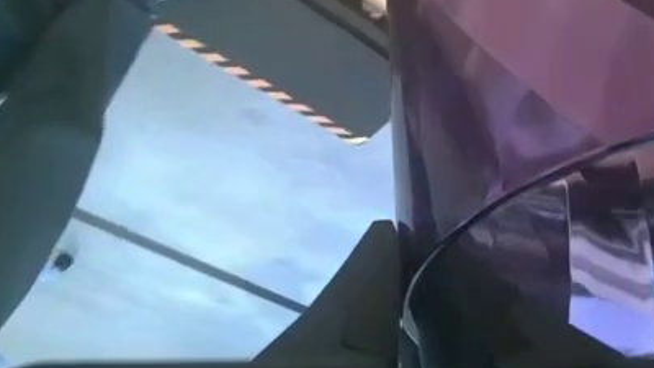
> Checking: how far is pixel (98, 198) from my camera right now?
5.2 feet
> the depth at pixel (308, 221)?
5.1 feet
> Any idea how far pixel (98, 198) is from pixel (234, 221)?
1.3 feet
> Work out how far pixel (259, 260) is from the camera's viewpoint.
5.7 feet
